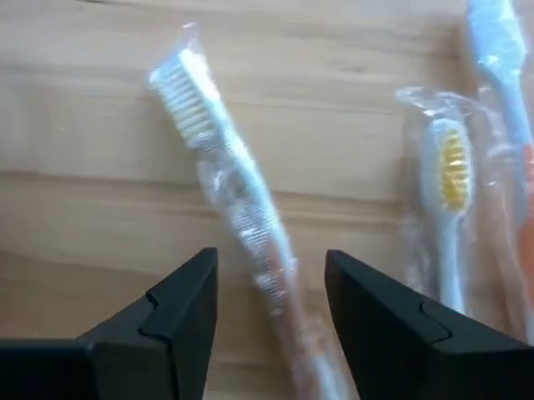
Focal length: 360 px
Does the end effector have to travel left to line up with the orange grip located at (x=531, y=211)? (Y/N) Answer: N.
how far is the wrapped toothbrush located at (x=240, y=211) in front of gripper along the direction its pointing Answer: Around 0.9 cm.
